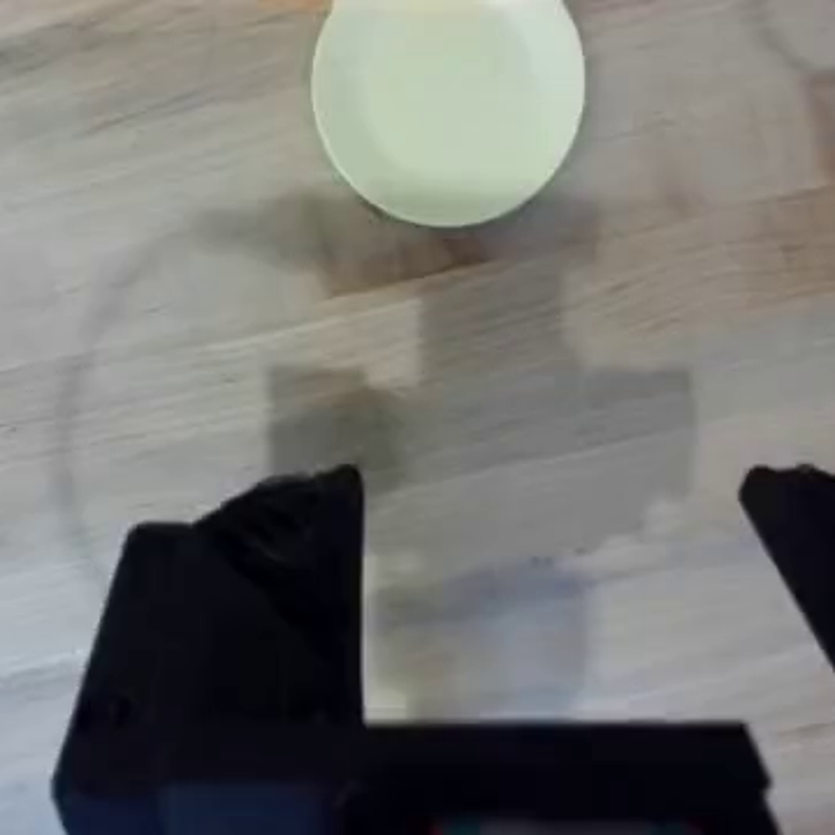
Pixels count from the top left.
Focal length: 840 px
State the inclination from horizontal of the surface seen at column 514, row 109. 5°.
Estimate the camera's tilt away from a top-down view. 8°.
